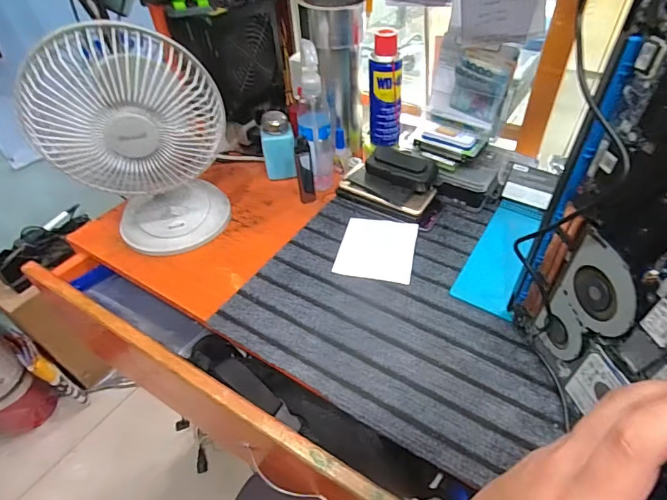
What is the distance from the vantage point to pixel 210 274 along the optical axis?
564mm

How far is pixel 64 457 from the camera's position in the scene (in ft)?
3.947

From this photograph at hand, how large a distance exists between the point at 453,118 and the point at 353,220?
0.214m

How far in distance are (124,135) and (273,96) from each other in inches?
17.13

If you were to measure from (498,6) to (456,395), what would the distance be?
470 mm

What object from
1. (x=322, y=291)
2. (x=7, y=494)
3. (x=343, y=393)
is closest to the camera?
(x=343, y=393)

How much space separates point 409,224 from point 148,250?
36.7 centimetres

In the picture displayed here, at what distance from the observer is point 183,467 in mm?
1120

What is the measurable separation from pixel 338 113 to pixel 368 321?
365mm

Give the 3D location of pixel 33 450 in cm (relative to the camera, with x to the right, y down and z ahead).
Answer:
(-82.7, 55.6, 121.5)

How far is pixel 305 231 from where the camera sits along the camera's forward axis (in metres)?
0.612

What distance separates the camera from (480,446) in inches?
15.06

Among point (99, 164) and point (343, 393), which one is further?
point (99, 164)

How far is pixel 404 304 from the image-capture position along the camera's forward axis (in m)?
0.509

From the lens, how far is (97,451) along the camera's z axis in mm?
1200

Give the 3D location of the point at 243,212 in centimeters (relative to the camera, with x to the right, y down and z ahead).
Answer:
(-13.8, -5.8, 65.4)

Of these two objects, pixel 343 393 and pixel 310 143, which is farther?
pixel 310 143

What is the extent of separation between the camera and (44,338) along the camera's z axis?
1202mm

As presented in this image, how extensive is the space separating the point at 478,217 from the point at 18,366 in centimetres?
125.5

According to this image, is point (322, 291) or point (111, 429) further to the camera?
point (111, 429)

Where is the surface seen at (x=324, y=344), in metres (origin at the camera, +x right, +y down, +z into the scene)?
(-0.009, 0.108, 0.476)

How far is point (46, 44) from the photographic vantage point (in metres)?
0.431

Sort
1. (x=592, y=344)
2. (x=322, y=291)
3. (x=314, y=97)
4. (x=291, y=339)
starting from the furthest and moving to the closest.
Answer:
(x=314, y=97)
(x=322, y=291)
(x=291, y=339)
(x=592, y=344)
